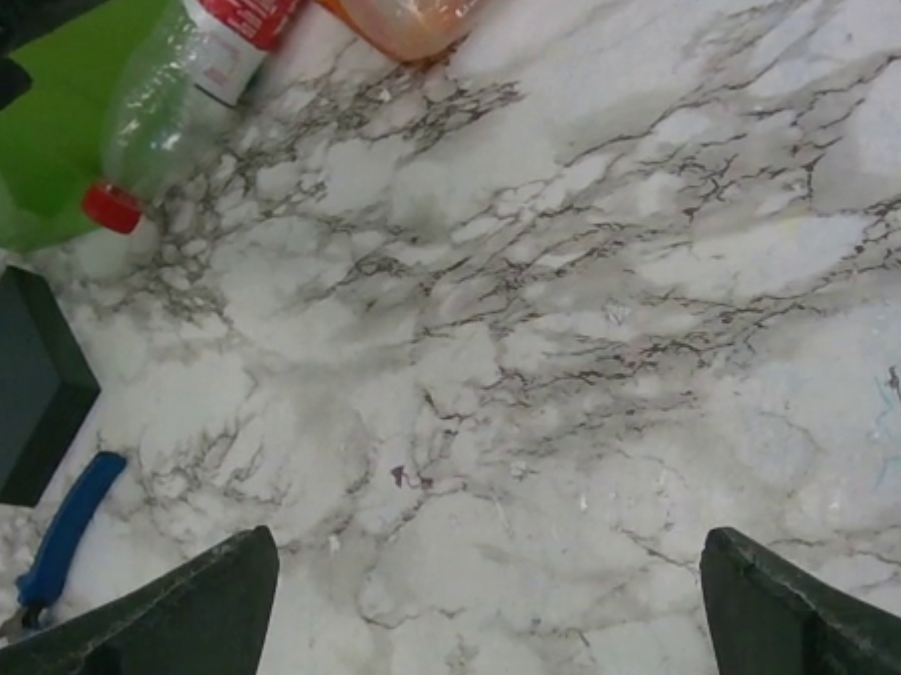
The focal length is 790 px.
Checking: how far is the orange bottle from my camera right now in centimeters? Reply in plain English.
Its depth is about 34.3 cm.
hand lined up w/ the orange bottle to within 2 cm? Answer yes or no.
no
